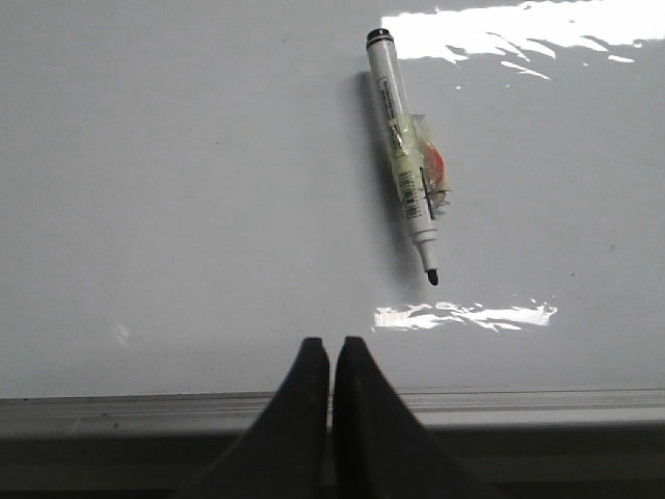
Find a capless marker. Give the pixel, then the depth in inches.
(403, 166), 10 inches
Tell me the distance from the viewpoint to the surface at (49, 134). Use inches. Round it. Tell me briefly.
Roughly 12 inches.
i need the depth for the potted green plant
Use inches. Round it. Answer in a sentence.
I can't find the potted green plant in this picture.
